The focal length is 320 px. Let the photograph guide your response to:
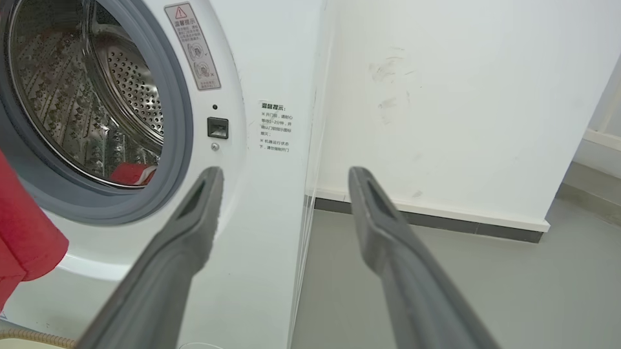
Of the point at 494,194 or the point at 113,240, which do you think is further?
the point at 494,194

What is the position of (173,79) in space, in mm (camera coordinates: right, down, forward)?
(-138, -96, 305)

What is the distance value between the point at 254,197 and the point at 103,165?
49.4cm

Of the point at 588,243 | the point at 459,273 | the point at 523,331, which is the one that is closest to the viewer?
the point at 523,331

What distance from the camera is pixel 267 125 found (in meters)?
0.298

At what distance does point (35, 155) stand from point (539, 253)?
1231 millimetres

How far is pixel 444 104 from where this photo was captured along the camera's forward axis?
84.6 centimetres

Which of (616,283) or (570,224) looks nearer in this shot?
(616,283)

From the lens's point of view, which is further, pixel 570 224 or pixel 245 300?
pixel 570 224

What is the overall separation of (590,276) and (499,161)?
0.393m

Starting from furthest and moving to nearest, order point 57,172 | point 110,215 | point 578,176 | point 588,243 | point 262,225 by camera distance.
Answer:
point 578,176 → point 588,243 → point 57,172 → point 110,215 → point 262,225

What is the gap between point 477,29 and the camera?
75.3cm

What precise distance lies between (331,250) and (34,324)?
2.213 ft

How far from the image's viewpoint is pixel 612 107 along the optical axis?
4.047ft

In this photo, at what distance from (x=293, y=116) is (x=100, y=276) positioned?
14.97 inches

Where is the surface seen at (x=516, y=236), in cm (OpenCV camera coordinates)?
(60.9, 18.4, 100.2)

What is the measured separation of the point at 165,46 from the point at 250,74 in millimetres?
96

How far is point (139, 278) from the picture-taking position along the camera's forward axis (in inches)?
2.69

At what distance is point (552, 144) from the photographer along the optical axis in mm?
854

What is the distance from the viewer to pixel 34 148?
1.462ft

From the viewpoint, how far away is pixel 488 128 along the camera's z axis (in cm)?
85.9

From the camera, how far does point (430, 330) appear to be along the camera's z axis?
65mm

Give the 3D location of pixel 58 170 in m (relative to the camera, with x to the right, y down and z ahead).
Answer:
(-0.398, -0.006, 0.462)
